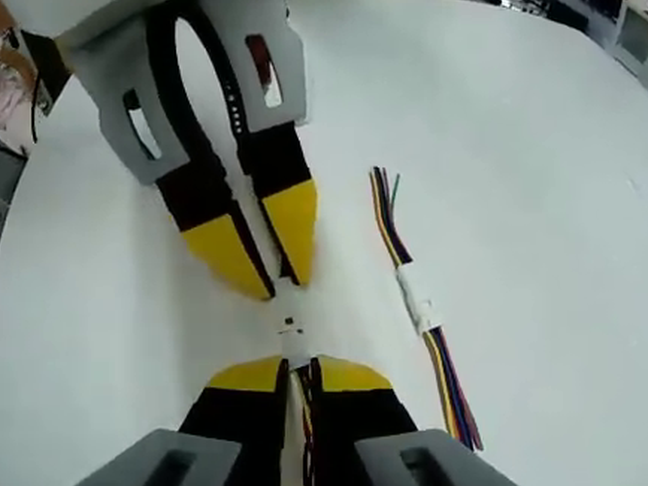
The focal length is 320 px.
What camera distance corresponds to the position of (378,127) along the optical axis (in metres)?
0.208

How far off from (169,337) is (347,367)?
0.084m

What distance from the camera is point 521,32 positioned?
0.387m

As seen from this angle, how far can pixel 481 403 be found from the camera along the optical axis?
0.120 meters

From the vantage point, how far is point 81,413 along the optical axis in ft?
0.344

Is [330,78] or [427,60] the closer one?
[330,78]

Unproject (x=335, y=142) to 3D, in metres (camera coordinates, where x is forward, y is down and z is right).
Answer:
(0.198, -0.065, 0.008)

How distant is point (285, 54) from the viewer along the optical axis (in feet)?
0.303

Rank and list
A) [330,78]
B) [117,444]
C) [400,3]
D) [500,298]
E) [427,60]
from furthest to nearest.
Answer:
[400,3] > [427,60] > [330,78] > [500,298] > [117,444]

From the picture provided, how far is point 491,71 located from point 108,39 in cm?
35.2

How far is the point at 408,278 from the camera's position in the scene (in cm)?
14.3

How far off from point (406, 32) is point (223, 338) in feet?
1.224

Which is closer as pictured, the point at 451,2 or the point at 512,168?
the point at 512,168

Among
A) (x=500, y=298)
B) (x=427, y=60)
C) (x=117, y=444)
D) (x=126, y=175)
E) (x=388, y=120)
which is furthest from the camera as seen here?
(x=427, y=60)

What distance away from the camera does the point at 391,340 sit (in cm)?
13.7

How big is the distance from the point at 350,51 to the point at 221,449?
0.320 meters

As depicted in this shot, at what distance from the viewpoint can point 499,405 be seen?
0.119 meters

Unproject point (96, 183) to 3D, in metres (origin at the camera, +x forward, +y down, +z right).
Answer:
(0.177, -0.040, -0.159)

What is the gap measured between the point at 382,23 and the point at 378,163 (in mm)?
261

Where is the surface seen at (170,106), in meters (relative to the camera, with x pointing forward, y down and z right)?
(0.094, -0.048, -0.053)

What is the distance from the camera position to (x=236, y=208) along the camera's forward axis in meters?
0.120

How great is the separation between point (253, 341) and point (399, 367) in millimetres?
66

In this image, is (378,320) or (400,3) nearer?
(378,320)
